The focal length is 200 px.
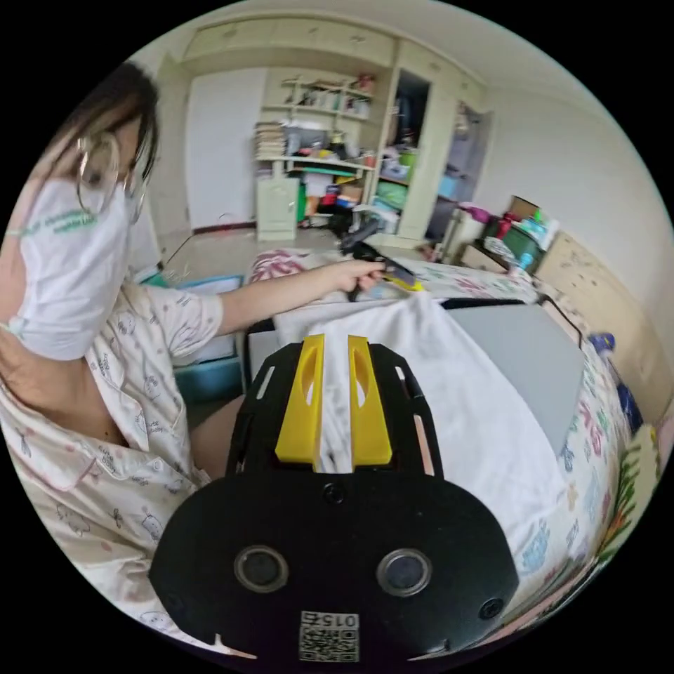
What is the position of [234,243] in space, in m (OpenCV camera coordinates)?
(-1.612, -1.592, 2.638)

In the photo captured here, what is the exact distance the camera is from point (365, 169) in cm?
221.4

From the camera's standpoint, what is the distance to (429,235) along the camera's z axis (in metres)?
3.316

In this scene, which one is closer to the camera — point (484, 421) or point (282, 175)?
point (484, 421)

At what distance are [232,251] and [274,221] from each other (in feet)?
2.470

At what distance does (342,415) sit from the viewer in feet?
1.090

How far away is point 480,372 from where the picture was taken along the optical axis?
474 millimetres

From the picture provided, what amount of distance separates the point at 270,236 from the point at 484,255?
3.004 meters

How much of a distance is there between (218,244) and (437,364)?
135.24 inches

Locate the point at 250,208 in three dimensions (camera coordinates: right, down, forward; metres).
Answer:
(-1.520, -2.365, 2.790)

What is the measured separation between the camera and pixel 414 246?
334.4 cm

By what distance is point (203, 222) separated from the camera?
267.0 cm

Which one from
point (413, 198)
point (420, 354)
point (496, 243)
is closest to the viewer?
point (420, 354)

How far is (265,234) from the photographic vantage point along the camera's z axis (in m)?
2.601

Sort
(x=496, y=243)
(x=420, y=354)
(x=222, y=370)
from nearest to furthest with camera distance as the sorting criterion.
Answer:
(x=420, y=354) → (x=222, y=370) → (x=496, y=243)

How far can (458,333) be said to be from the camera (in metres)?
0.590

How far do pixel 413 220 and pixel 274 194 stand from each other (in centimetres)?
231.5

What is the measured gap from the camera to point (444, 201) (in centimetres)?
278.9

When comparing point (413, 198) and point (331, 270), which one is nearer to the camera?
point (331, 270)

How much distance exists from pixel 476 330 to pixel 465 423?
1.416ft

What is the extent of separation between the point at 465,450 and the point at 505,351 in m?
0.483

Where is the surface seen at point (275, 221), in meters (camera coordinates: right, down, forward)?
(-0.906, -1.802, 2.499)
